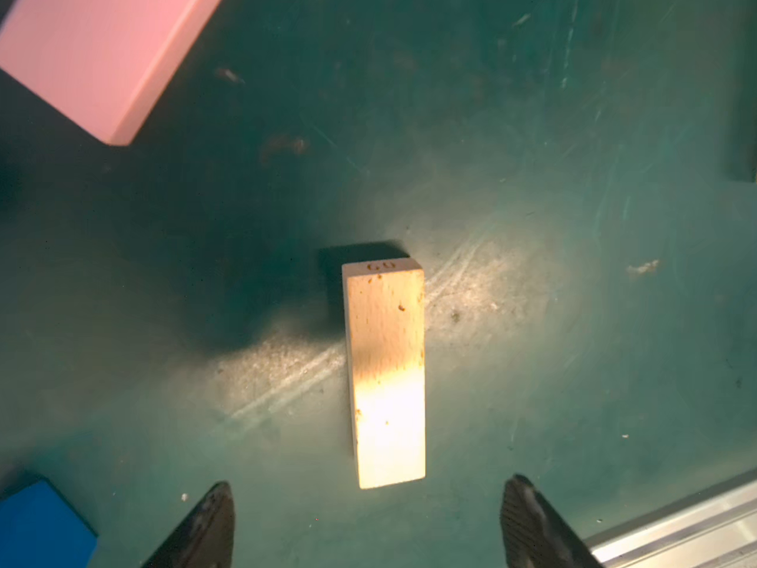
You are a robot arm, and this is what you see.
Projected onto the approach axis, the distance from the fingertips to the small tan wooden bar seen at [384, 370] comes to 36 millimeters.
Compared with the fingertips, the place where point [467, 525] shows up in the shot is lower.
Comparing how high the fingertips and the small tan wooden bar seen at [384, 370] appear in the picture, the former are lower.
